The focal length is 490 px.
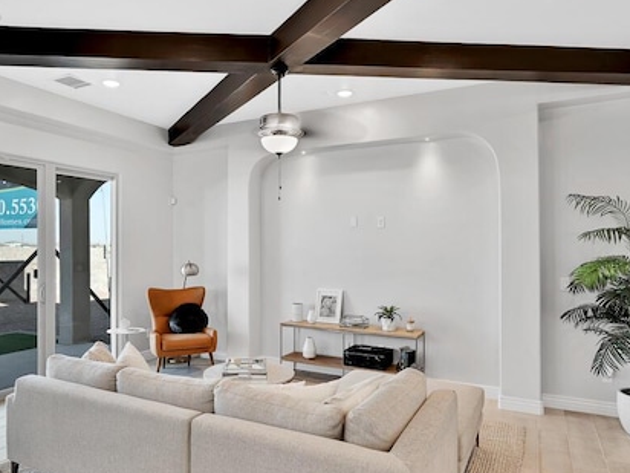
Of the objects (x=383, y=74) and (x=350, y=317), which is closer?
(x=383, y=74)

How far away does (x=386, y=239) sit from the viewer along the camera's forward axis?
505 centimetres

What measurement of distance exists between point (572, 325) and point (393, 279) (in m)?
1.61

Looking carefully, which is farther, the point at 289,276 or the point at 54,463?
the point at 289,276

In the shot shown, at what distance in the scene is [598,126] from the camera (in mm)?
4165

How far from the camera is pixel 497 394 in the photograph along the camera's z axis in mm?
4576

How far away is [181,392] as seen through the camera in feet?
7.71

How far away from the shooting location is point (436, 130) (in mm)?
4543

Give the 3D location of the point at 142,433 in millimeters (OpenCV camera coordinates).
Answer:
(-810, 924, 2253)

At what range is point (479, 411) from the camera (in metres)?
3.15

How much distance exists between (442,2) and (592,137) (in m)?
2.15

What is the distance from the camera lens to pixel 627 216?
4.05 m

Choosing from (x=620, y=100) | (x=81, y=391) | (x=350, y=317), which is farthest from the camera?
(x=350, y=317)

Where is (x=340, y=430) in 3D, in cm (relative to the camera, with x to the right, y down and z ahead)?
(10, 80, 201)

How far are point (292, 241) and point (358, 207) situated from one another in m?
0.88

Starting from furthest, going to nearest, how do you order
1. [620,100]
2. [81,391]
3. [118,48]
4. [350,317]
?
[350,317] → [620,100] → [118,48] → [81,391]

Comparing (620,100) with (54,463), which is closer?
(54,463)

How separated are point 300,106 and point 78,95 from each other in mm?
2151

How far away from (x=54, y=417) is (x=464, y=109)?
154 inches

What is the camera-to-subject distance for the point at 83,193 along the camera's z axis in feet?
17.2

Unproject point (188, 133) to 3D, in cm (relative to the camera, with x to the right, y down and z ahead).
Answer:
(-145, -117, 548)

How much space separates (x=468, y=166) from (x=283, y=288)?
2.40 m

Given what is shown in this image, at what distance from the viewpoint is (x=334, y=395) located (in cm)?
246
